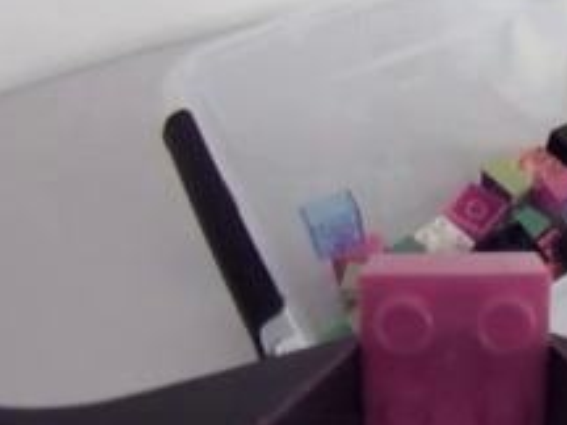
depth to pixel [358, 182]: 0.353 m
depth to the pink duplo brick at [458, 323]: 0.088 m
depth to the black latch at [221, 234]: 0.200 m
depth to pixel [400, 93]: 0.321 m
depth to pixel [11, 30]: 0.564 m
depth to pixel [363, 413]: 0.094 m
